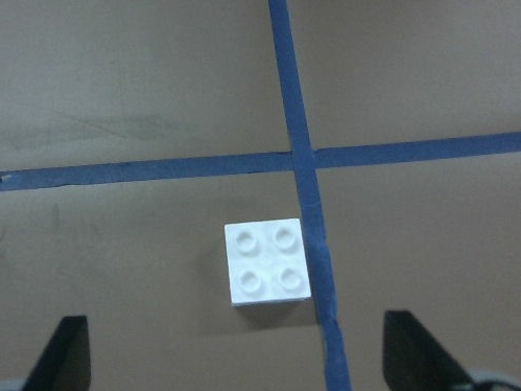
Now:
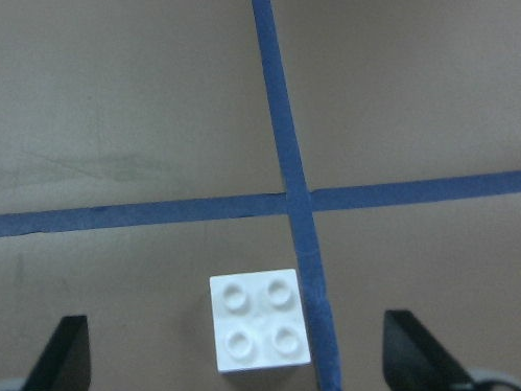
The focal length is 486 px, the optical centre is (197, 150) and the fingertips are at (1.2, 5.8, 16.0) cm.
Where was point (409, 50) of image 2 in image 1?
[411, 20]
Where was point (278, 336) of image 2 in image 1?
[283, 274]
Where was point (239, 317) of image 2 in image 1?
[250, 258]
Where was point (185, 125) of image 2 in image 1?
[201, 89]
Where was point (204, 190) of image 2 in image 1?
[218, 149]
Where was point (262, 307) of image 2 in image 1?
[270, 251]
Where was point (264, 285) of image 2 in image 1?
[272, 232]
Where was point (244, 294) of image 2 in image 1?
[255, 239]
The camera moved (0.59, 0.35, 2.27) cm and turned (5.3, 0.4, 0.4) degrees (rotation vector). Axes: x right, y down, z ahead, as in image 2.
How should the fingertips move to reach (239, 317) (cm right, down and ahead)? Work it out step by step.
Match in image 1: (250, 258)
Lens distortion: small
Corrected for the turn = (250, 258) rotated by (-5.3, -0.4, -0.4) degrees = (249, 306)
Shift in y = 306 - 317 = -11 px
Pixels from centre = 306 - 150 = 156 px
Depth = (focal length * move down - pixels from centre * move ahead) / shift = (486 * 0.35 - 156 * 2.27) / (-11) = (170.1 - 354.12) / (-11) = -184.02 / (-11) = 16.7 cm
Right of the camera = (x - centre x) * depth / focal length = (239 - 197) * 16.7 / 486 = 1.4 cm
Down from the camera = (y - centre y) * depth / focal length = (317 - 150) * 16.7 / 486 = 5.7 cm
From the fingertips = (right, down, depth) - fingertips = (1.4, 5.7, 16.7) - (1.2, 5.8, 16.0) = (0.2, -0.1, 0.7) cm
Would closing now pinch that exact spot? maybe
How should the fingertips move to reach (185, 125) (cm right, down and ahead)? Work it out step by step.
Match in image 1: (201, 89)
Lens distortion: small
Corrected for the turn = (201, 89) rotated by (-5.3, -0.4, -0.4) degrees = (197, 134)
Shift in x = 197 - 185 = 12 px
Pixels from centre = 197 - 197 = 0 px
Depth = (focal length * move right - pixels from centre * move ahead) / shift = (486 * 0.59 - 0 * 2.27) / 12 = (286.74 - 0) / 12 = 286.74 / 12 = 23.9 cm
Right of the camera = (x - centre x) * depth / focal length = (185 - 197) * 23.9 / 486 = -0.6 cm
Down from the camera = (y - centre y) * depth / focal length = (125 - 150) * 23.9 / 486 = -1.2 cm
From the fingertips = (right, down, depth) - fingertips = (-0.6, -1.2, 23.9) - (1.2, 5.8, 16.0) = (-1.8, -7.0, 7.9) cm
Would closing now pinch that exact spot? no
